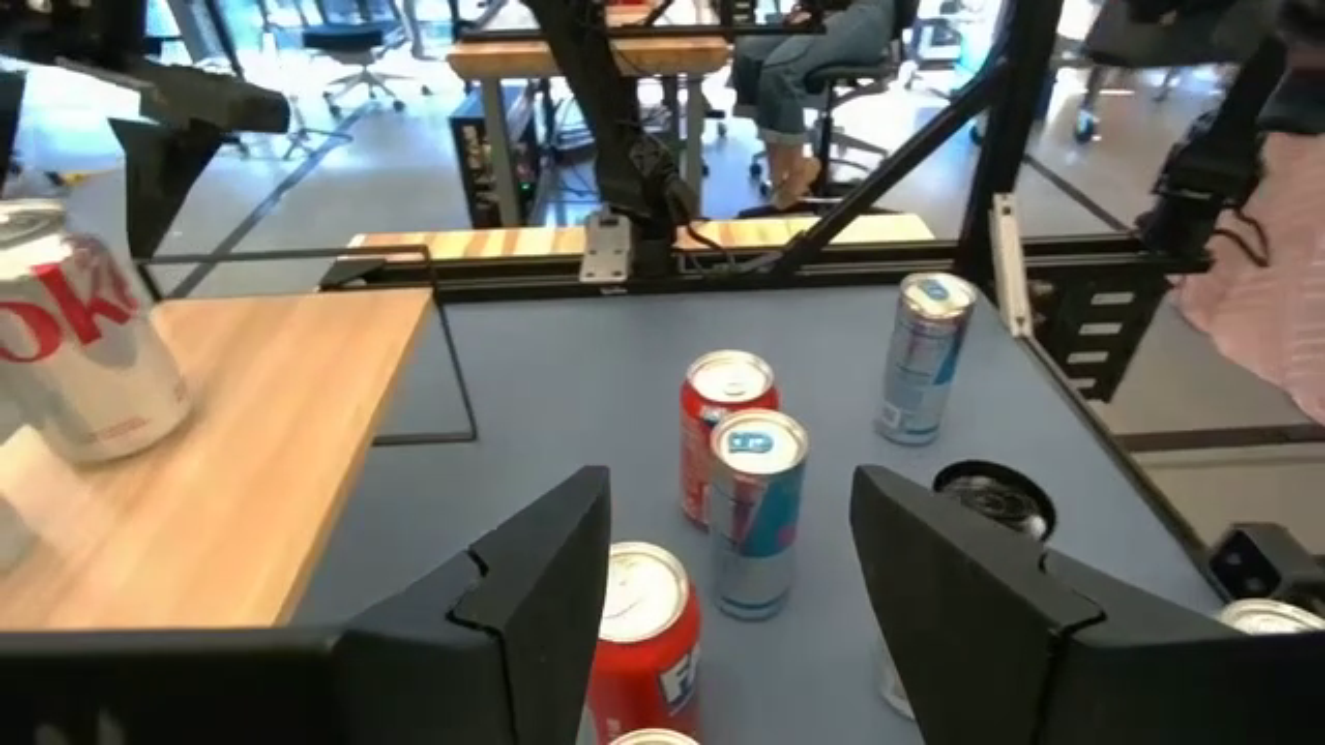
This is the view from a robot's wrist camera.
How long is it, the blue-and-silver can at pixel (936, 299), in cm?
14.3 cm.
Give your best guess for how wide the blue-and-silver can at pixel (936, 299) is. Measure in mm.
49 mm.
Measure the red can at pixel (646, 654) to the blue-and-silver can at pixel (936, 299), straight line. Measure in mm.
344 mm.
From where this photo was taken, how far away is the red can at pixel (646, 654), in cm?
29.8 cm.
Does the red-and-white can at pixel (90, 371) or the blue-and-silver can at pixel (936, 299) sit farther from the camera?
The blue-and-silver can.
